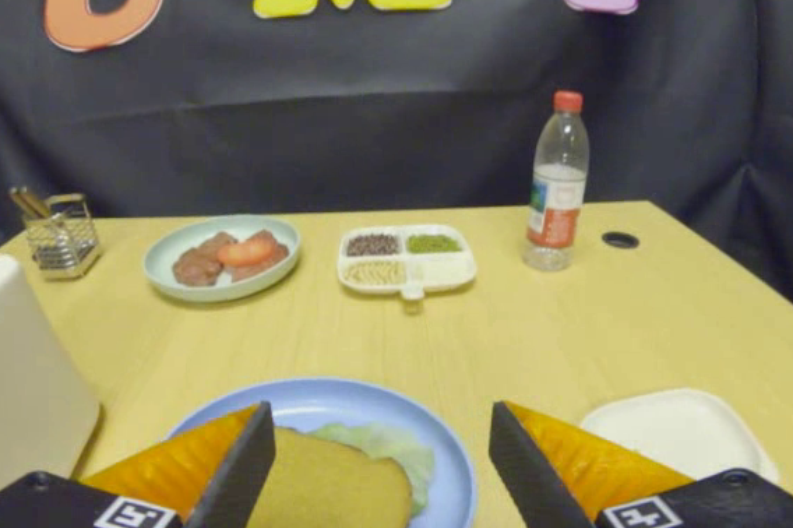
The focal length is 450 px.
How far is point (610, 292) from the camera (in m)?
0.487
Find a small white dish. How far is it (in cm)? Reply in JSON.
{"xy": [232, 224], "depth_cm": 62.6}
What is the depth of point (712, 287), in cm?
47.9
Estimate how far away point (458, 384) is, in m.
0.346
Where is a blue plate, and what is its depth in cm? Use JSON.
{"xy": [312, 402], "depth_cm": 30.5}
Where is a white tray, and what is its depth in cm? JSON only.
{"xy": [436, 273], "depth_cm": 51.1}
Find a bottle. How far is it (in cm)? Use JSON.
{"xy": [560, 158], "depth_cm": 48.1}
